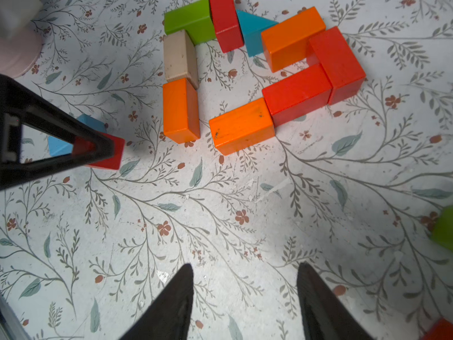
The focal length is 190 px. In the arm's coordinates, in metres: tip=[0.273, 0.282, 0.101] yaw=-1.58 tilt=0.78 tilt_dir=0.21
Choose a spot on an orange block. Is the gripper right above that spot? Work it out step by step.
Orange block: at (244, 126)
Where the gripper would land: (269, 253)
Error right in the image ≈ -0.018 m
Error up in the image ≈ 0.108 m
Image right, in the arm's axes = (cos(yaw), sin(yaw)) = (cos(-1.58), sin(-1.58)) = (-0.009, -1.000)
Image up, in the arm's axes = (-sin(yaw), cos(yaw)) = (1.000, -0.009)
Move = error right * image right + error up * image up = -0.018 * (-0.009, -1.000) + 0.108 * (1.000, -0.009) = (0.108, 0.017) m
New position = tip + move = (0.273, 0.282) + (0.108, 0.017) = (0.381, 0.299) m
Distance to move = sqrt(0.108^2 + 0.017^2) = 0.109 m
Lined up (within 0.02 m)? 0.109 >= 0.02, so no
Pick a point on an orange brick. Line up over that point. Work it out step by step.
Orange brick: at (181, 118)
Where the gripper would land: (269, 253)
Error right in the image ≈ -0.085 m
Error up in the image ≈ 0.123 m
Image right, in the arm's axes = (cos(yaw), sin(yaw)) = (cos(-1.58), sin(-1.58)) = (-0.009, -1.000)
Image up, in the arm's axes = (-sin(yaw), cos(yaw)) = (1.000, -0.009)
Move = error right * image right + error up * image up = -0.085 * (-0.009, -1.000) + 0.123 * (1.000, -0.009) = (0.124, 0.084) m
New position = tip + move = (0.273, 0.282) + (0.124, 0.084) = (0.397, 0.366) m
Distance to move = sqrt(0.124^2 + 0.084^2) = 0.150 m
Lined up already (within 0.02 m)? 0.150 >= 0.02, so no
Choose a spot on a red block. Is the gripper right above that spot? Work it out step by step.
Red block: at (329, 50)
Where the gripper would land: (269, 253)
Error right in the image ≈ 0.065 m
Error up in the image ≈ 0.174 m
Image right, in the arm's axes = (cos(yaw), sin(yaw)) = (cos(-1.58), sin(-1.58)) = (-0.009, -1.000)
Image up, in the arm's axes = (-sin(yaw), cos(yaw)) = (1.000, -0.009)
Move = error right * image right + error up * image up = 0.065 * (-0.009, -1.000) + 0.174 * (1.000, -0.009) = (0.173, -0.067) m
New position = tip + move = (0.273, 0.282) + (0.173, -0.067) = (0.446, 0.215) m
Distance to move = sqrt(0.173^2 + (-0.067)^2) = 0.186 m
Lined up (within 0.02 m)? 0.186 >= 0.02, so no
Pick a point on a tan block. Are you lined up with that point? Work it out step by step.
Tan block: at (180, 52)
Where the gripper would land: (269, 253)
Error right in the image ≈ -0.095 m
Error up in the image ≈ 0.202 m
Image right, in the arm's axes = (cos(yaw), sin(yaw)) = (cos(-1.58), sin(-1.58)) = (-0.009, -1.000)
Image up, in the arm's axes = (-sin(yaw), cos(yaw)) = (1.000, -0.009)
Move = error right * image right + error up * image up = -0.095 * (-0.009, -1.000) + 0.202 * (1.000, -0.009) = (0.203, 0.093) m
New position = tip + move = (0.273, 0.282) + (0.203, 0.093) = (0.476, 0.375) m
Distance to move = sqrt(0.203^2 + 0.093^2) = 0.223 m
Lined up (within 0.02 m)? 0.223 >= 0.02, so no
